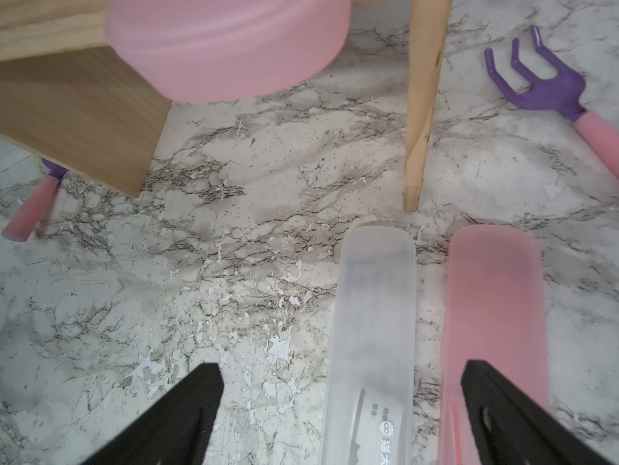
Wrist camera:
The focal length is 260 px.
more remote of the pink pencil case located at (x=495, y=289) and the spot at pixel (x=215, y=175)	spot at pixel (x=215, y=175)
the frosted pencil case located at (x=372, y=321) distance from lens (centimeters)	25.1
the spot at pixel (x=278, y=252) depth value (centimeters)	30.6
camera-to-spot at pixel (x=365, y=311) distance (centimeters)	25.6
distance camera to the spot at pixel (x=491, y=314) (centimeters)	21.6
lens-to-spot at pixel (x=269, y=152) distance (centimeters)	35.2
